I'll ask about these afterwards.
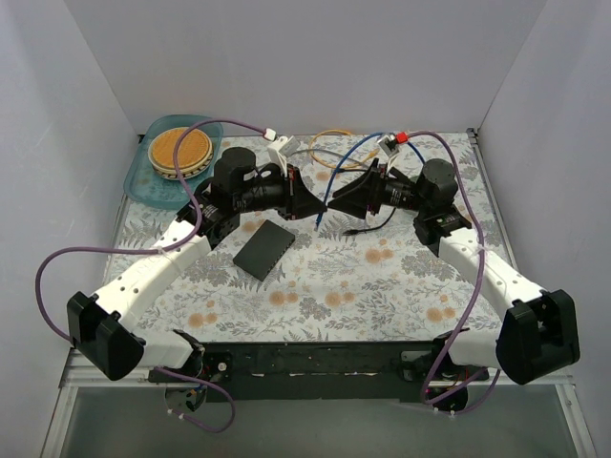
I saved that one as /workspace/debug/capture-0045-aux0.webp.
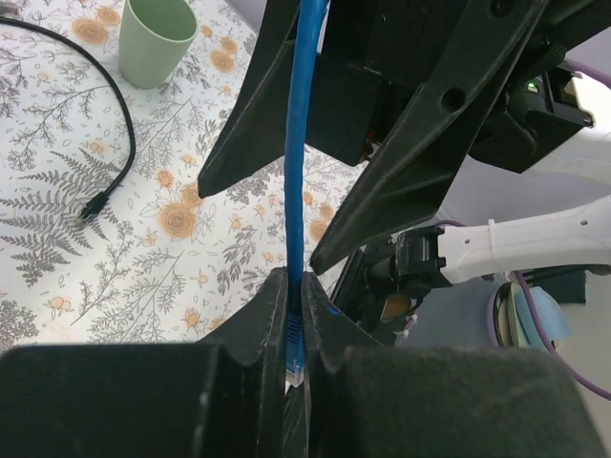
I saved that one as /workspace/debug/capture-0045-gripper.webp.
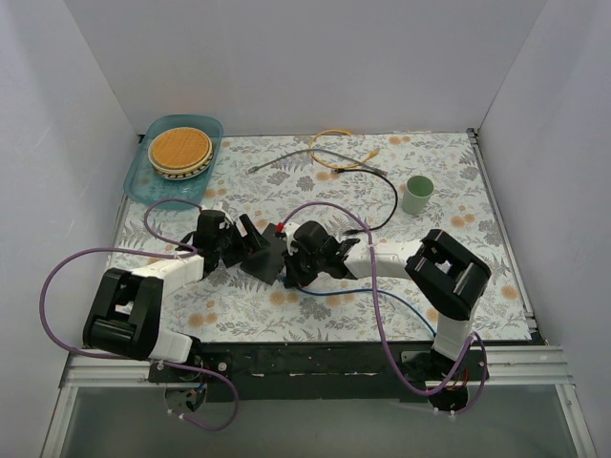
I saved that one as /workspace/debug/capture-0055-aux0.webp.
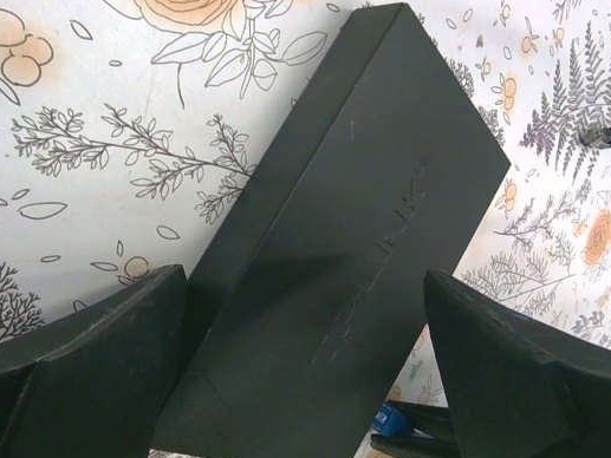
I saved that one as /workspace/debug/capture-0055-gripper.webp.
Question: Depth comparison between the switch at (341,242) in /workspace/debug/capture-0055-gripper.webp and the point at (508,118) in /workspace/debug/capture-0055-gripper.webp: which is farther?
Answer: The point at (508,118) in /workspace/debug/capture-0055-gripper.webp

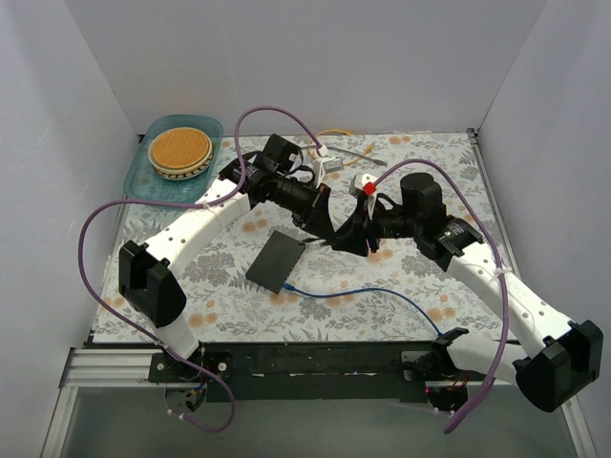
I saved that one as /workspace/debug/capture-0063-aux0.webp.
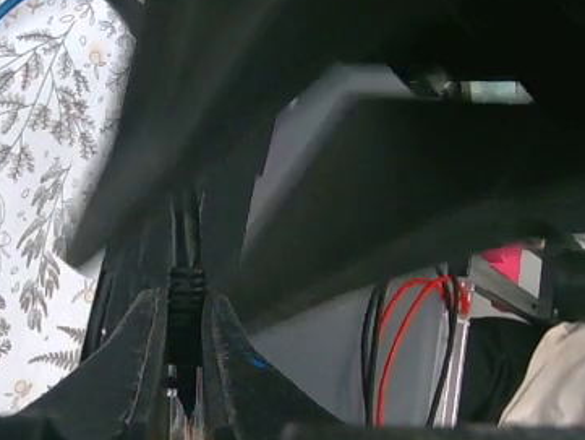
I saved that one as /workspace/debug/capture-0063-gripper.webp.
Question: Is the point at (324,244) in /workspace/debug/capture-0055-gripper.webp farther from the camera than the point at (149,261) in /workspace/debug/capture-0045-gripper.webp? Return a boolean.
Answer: False

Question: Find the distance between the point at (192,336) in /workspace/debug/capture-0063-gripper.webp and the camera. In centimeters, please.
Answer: About 13 centimeters

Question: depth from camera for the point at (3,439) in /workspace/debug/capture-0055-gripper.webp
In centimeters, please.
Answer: About 6 centimeters

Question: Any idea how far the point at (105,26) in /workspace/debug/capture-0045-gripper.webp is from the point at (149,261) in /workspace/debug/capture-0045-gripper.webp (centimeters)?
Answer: About 32 centimeters

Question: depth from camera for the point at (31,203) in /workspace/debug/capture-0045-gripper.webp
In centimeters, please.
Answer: About 37 centimeters

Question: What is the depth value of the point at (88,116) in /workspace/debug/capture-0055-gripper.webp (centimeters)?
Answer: About 12 centimeters

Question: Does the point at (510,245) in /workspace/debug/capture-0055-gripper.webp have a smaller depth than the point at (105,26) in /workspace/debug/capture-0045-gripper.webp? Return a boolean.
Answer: True

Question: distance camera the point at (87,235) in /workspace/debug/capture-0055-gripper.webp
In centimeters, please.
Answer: About 13 centimeters

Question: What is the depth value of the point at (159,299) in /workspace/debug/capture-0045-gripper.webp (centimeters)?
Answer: About 41 centimeters

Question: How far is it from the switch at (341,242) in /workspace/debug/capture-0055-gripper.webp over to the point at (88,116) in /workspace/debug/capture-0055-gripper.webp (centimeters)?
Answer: About 8 centimeters

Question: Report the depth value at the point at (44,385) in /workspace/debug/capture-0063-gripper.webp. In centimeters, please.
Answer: About 38 centimeters

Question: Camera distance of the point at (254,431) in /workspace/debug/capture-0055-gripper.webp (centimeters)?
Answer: About 16 centimeters

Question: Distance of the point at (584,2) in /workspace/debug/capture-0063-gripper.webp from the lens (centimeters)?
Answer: About 10 centimeters

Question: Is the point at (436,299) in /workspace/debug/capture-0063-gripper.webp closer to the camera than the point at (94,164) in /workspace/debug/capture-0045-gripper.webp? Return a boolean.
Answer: False

